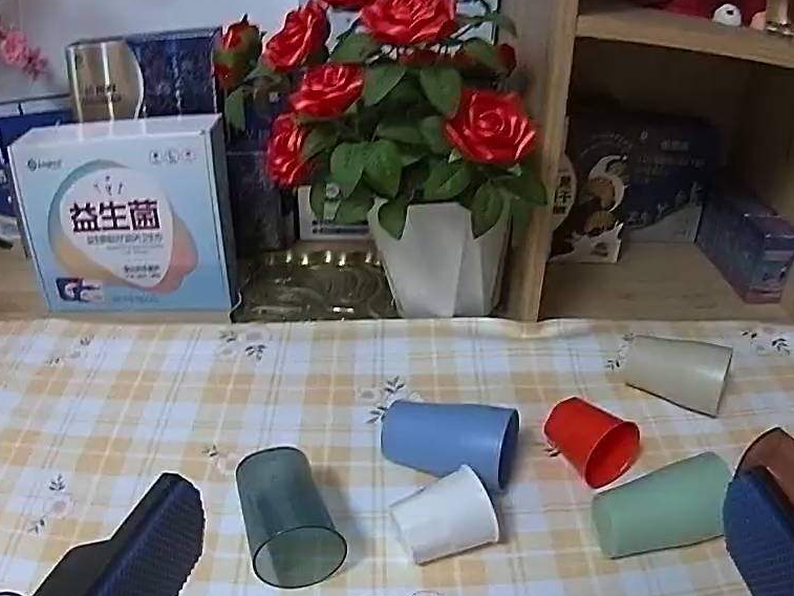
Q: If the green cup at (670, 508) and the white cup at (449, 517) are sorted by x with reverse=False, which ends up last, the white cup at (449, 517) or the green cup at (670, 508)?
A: the green cup
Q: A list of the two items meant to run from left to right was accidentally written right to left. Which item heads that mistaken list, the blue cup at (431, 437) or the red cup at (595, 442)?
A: the red cup
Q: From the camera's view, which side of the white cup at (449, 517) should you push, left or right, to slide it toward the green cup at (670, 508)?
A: left
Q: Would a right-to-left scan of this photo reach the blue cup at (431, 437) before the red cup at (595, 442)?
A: no
